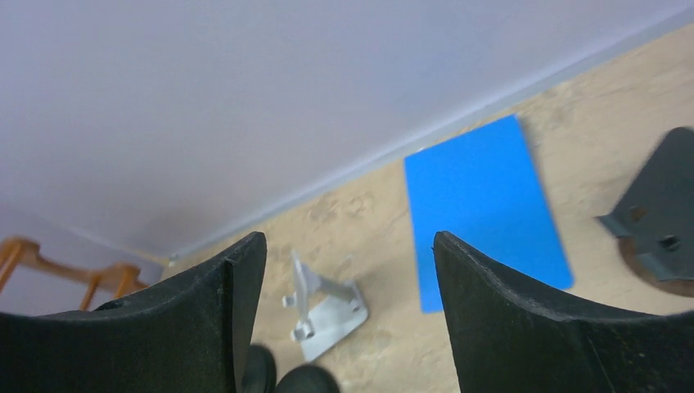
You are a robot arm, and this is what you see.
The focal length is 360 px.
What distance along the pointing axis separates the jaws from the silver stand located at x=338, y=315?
9.6 centimeters

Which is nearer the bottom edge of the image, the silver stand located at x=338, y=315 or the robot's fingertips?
The silver stand located at x=338, y=315

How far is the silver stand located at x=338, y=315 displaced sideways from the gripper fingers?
Left: 1.9 centimeters

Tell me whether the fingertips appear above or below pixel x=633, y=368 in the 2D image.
Above

